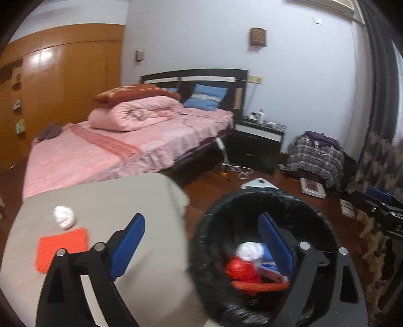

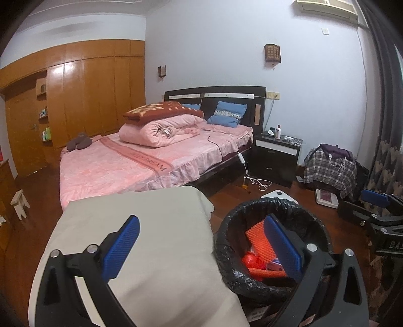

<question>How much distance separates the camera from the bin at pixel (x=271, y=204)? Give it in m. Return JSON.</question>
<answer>{"result_m": 0.466}</answer>
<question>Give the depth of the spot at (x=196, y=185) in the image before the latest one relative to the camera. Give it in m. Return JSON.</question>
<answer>{"result_m": 1.265}</answer>
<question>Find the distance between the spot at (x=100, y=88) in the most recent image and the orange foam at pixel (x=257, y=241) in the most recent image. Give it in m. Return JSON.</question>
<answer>{"result_m": 3.459}</answer>
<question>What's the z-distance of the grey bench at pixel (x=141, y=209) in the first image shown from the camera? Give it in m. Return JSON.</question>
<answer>{"result_m": 0.335}</answer>
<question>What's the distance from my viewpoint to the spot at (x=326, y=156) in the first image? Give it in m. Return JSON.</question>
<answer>{"result_m": 1.101}</answer>
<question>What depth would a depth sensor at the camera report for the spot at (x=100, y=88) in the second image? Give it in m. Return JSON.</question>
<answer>{"result_m": 2.281}</answer>
